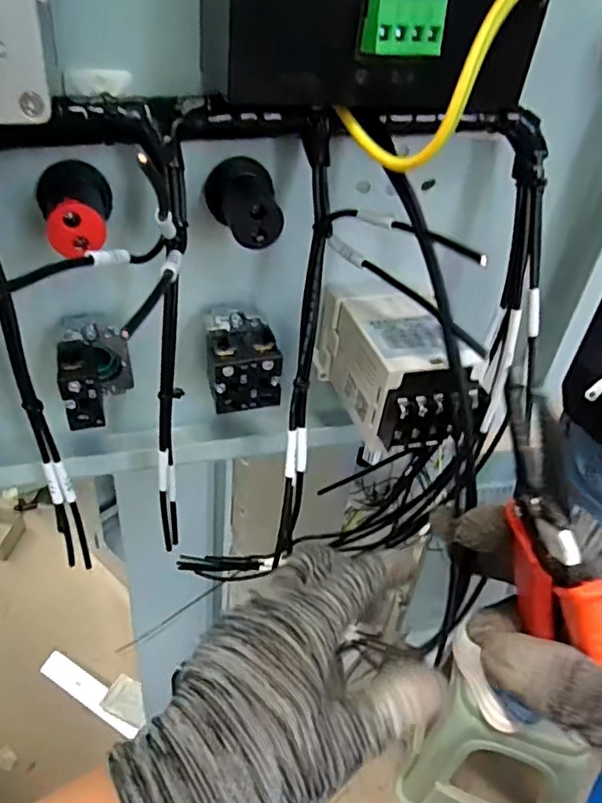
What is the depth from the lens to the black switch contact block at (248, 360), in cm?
27.8
